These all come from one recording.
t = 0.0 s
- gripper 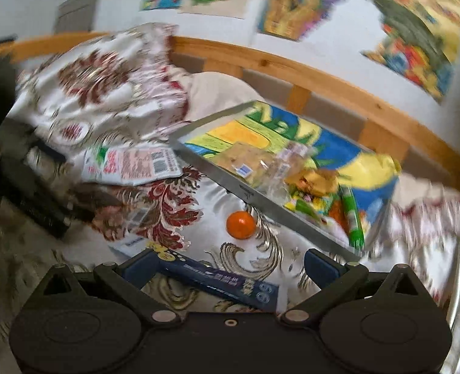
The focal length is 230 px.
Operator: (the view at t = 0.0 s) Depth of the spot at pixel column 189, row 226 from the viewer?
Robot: ~25 cm
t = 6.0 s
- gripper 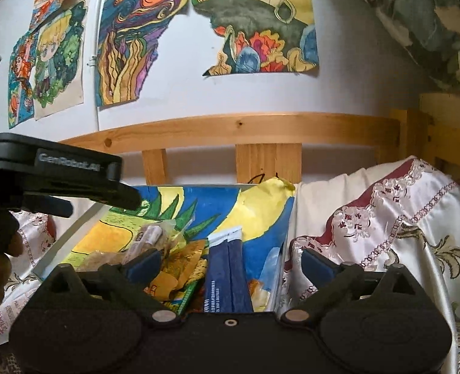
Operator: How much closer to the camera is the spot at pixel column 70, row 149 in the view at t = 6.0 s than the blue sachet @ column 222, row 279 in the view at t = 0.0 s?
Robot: 8 cm
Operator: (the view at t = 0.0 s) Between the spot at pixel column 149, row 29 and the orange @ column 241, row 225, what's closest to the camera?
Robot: The orange @ column 241, row 225
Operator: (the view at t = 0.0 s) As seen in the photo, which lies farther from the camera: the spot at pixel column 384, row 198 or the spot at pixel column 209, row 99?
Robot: The spot at pixel column 209, row 99
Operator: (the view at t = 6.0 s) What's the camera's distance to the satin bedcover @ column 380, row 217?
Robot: ~20 cm
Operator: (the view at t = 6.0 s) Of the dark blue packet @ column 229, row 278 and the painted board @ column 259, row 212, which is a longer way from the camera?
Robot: The painted board
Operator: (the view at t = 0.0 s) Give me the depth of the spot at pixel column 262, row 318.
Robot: ~5 cm
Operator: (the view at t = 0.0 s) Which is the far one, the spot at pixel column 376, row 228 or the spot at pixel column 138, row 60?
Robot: The spot at pixel column 138, row 60
